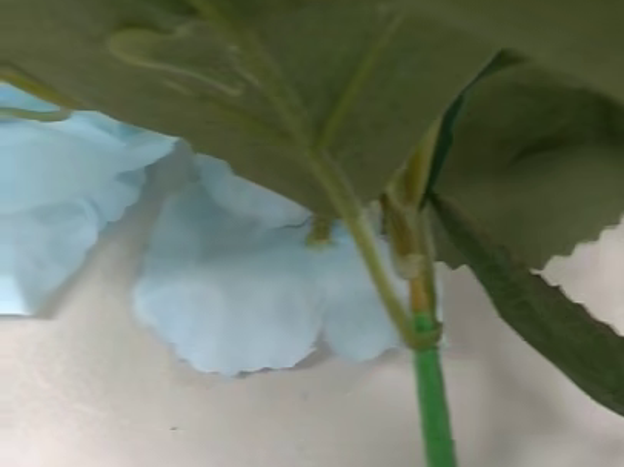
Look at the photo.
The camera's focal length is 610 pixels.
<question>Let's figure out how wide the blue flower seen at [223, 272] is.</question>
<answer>I'd estimate 3.4 cm.</answer>
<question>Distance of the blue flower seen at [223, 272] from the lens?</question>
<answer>Its depth is about 11.9 cm.</answer>
